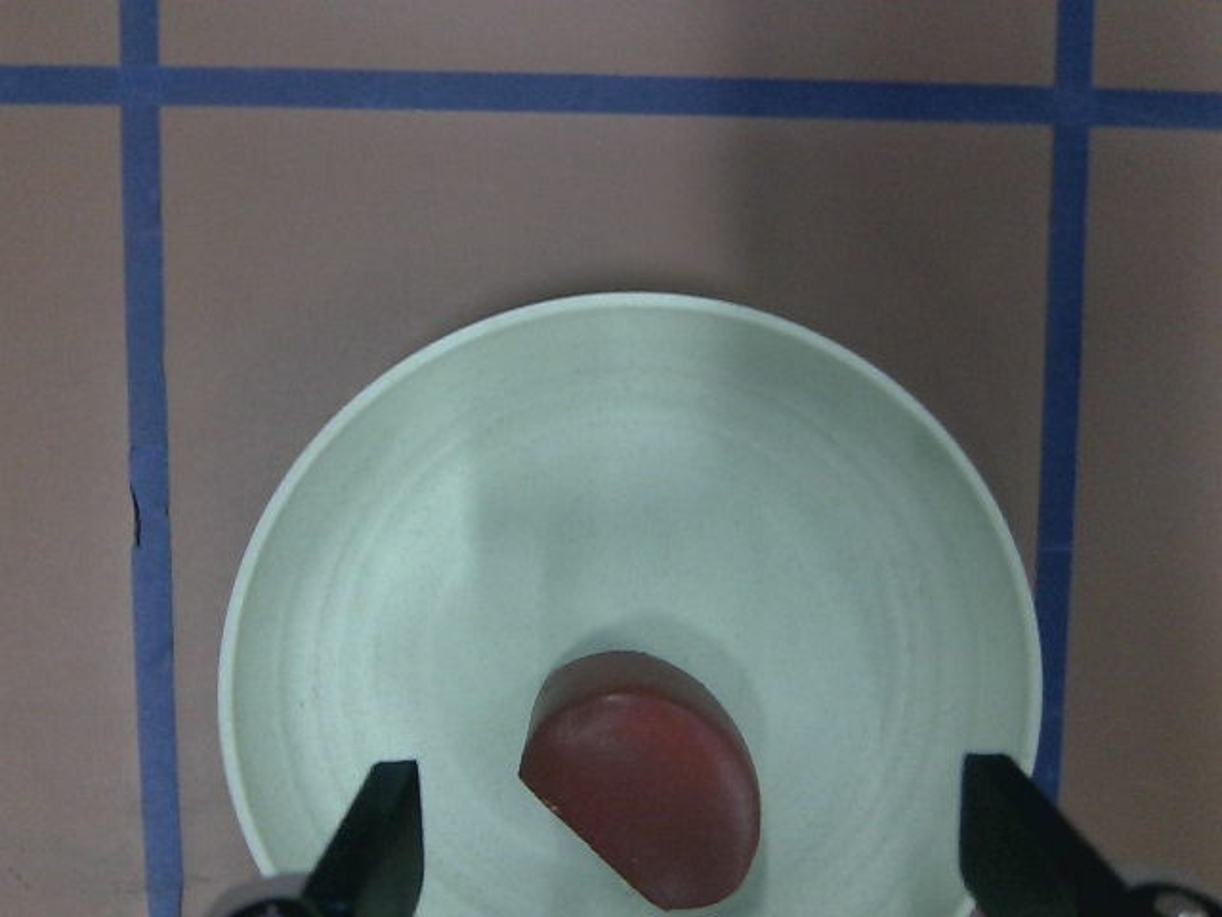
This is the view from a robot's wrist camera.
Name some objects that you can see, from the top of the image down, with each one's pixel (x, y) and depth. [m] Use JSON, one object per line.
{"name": "pale green plate", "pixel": [732, 495], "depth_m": 0.234}
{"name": "red block", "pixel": [629, 749], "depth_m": 0.200}

